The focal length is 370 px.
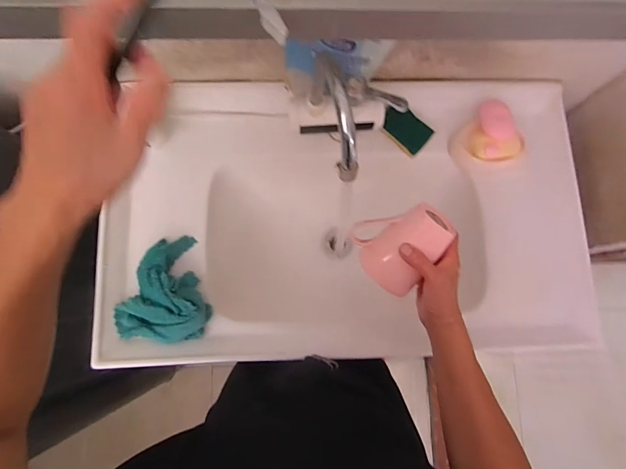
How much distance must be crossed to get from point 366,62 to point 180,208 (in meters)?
0.40

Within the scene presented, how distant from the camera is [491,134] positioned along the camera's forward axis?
2.058 feet

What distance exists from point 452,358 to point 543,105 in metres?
0.52

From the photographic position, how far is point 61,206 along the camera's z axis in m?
0.24

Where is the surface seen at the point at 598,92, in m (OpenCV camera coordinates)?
(0.524, -0.261, 0.677)

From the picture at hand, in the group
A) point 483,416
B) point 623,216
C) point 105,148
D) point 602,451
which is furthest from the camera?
point 602,451

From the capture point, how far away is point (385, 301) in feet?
2.37

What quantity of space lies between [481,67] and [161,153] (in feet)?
1.87

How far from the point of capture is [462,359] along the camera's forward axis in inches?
17.33

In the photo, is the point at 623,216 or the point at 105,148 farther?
the point at 623,216

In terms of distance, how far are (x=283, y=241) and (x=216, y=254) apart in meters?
0.14

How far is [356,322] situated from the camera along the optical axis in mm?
735

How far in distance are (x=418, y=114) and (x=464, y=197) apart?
0.17 m

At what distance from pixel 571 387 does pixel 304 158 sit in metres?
1.68

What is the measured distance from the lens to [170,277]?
0.58 m

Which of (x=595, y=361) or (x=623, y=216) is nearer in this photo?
(x=623, y=216)

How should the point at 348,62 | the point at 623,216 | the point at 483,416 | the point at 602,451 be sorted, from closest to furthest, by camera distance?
1. the point at 483,416
2. the point at 348,62
3. the point at 623,216
4. the point at 602,451

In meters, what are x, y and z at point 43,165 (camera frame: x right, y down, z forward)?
(-0.175, -0.045, 0.239)

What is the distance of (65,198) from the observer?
9.39 inches

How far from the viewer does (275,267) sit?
2.464 feet

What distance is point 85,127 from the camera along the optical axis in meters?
0.23

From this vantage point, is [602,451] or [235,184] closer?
[235,184]

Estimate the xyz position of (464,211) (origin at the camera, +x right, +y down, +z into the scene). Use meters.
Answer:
(0.268, -0.041, 0.653)
